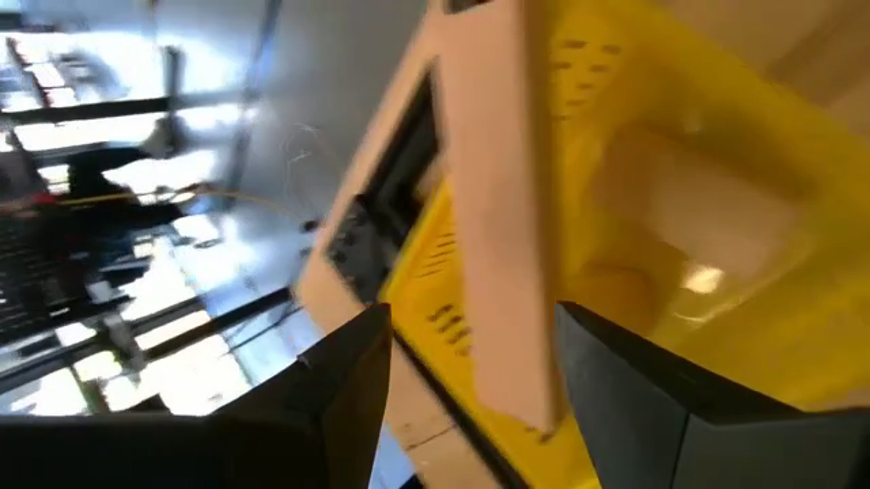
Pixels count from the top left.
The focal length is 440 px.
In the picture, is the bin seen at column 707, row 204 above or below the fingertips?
above
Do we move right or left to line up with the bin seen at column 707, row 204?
right
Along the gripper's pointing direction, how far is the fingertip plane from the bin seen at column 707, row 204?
approximately 4 cm
